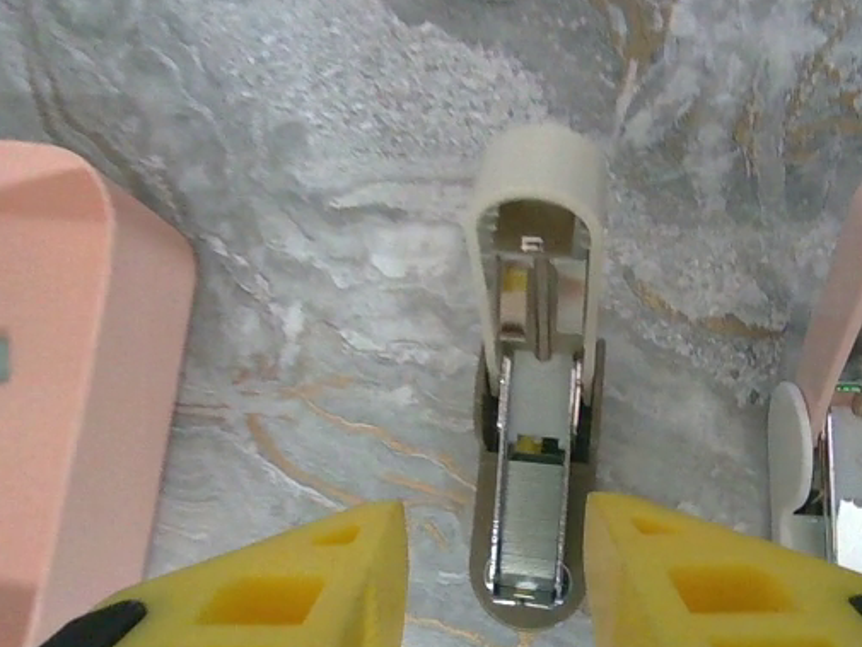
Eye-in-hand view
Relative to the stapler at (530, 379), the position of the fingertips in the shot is lower.
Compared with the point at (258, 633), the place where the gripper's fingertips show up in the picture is higher.
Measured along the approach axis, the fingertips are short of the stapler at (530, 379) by 5.1 cm.
